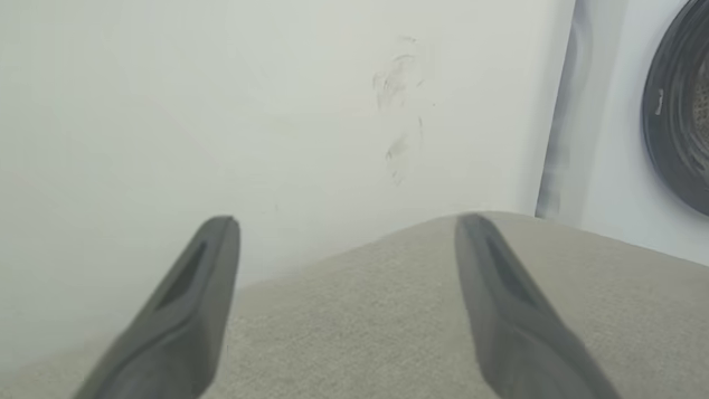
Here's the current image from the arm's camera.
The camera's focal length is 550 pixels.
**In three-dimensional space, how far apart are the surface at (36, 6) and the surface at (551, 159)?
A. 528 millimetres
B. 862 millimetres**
B

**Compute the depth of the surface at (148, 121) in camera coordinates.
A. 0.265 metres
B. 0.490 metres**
B

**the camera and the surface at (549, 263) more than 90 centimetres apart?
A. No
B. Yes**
A

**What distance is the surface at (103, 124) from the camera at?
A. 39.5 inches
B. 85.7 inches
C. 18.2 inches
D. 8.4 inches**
C

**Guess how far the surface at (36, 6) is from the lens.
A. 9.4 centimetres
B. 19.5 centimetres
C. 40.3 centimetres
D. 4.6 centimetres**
C

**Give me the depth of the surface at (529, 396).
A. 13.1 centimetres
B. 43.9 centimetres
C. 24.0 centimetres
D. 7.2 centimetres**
D

